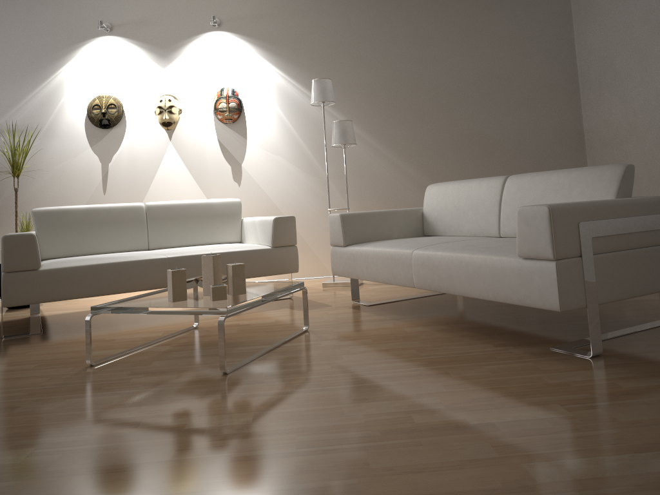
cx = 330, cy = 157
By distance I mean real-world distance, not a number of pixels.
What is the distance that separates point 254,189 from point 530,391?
356 centimetres

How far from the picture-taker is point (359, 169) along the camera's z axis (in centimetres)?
512

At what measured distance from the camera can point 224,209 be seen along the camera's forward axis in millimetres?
4344

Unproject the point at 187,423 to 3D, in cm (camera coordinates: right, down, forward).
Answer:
(-43, 80, 170)

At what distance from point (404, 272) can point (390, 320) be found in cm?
31

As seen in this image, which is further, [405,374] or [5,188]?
[5,188]

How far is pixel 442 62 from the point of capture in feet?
17.3

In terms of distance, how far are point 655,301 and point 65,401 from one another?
9.59 ft

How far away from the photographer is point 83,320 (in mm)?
3585

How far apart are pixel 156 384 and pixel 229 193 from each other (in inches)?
118

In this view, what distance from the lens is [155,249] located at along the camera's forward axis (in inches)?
159

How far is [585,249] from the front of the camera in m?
2.14

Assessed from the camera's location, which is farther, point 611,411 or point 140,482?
point 611,411

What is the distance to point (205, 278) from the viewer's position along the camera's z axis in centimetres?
259

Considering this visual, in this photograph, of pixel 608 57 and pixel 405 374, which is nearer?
pixel 405 374

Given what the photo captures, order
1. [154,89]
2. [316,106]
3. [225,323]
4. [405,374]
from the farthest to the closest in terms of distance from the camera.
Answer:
[154,89]
[316,106]
[225,323]
[405,374]

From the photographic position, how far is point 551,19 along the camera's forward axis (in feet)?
17.6

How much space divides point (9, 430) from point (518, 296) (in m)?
1.81

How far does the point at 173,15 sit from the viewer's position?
5166 millimetres

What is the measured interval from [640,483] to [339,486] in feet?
2.10

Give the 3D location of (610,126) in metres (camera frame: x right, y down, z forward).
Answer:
(2.40, -0.27, 4.82)

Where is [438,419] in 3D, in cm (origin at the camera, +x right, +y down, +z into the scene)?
(31, 75, 161)

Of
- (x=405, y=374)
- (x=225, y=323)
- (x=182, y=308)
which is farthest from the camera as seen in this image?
(x=225, y=323)
